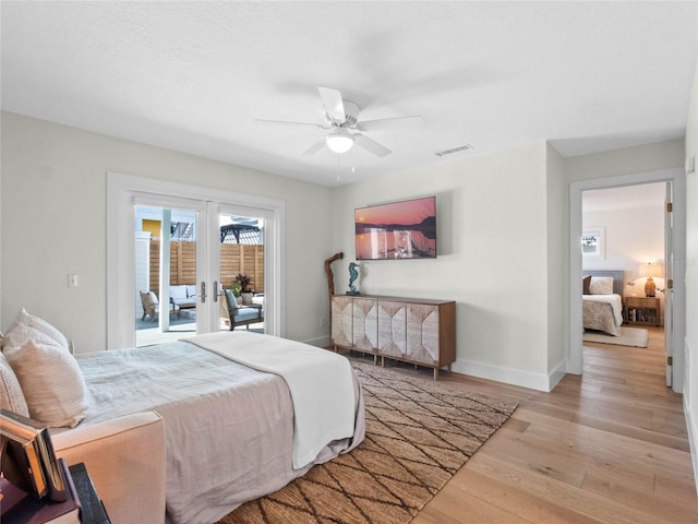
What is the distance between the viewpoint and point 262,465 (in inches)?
72.4

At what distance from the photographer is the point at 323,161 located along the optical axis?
405cm

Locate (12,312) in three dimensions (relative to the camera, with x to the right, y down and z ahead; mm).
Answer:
(-2682, 404, 2742)

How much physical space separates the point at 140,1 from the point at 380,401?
3.20 m

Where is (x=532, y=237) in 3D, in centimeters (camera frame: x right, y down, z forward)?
(185, -25, 347)

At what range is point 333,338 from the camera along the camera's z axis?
480cm

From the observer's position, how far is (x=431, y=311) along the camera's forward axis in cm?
375

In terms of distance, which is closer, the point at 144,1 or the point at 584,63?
the point at 144,1

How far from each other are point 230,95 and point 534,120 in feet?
8.09

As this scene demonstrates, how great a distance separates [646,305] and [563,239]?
4592mm

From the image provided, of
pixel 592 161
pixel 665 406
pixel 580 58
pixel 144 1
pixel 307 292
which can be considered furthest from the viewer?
pixel 307 292

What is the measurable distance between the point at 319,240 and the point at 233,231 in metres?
1.36

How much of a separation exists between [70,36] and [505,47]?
238 centimetres

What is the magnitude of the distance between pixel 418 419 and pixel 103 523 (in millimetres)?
2355

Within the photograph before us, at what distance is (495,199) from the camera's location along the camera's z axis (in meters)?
3.74

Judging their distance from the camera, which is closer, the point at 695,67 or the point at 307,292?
the point at 695,67

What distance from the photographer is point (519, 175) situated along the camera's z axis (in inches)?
140

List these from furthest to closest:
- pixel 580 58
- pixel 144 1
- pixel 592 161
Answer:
pixel 592 161 > pixel 580 58 > pixel 144 1

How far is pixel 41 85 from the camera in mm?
2350

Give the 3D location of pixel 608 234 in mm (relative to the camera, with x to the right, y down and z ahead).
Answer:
(5706, -613, 7578)

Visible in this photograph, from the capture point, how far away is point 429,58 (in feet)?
6.68

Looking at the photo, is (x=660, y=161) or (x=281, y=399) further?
(x=660, y=161)

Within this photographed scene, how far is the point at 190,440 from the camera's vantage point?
1.58 meters
